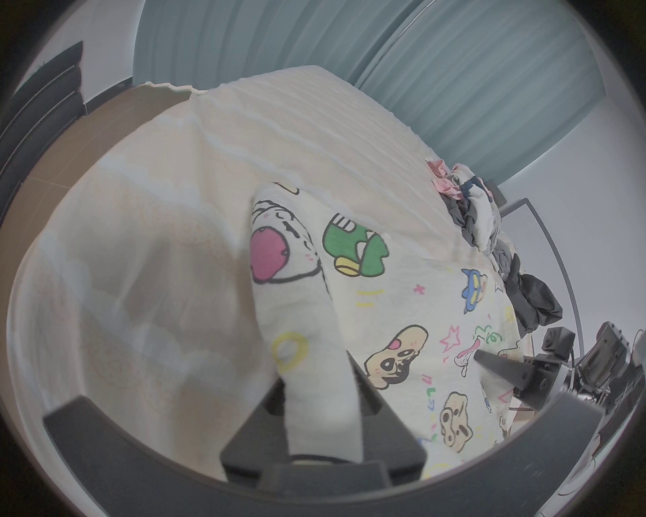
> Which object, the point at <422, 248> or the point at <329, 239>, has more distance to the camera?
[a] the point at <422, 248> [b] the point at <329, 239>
a
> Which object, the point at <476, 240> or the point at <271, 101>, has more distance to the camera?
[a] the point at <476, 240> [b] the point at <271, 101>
a
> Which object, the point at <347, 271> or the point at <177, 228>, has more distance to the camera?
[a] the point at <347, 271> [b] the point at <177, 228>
a
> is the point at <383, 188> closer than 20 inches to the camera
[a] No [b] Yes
b
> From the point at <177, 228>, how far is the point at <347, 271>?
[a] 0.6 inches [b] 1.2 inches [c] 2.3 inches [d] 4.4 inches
d
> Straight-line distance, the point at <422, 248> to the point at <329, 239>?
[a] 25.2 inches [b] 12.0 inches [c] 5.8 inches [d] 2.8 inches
c
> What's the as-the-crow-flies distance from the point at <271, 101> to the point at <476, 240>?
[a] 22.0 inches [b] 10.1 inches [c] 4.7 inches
a
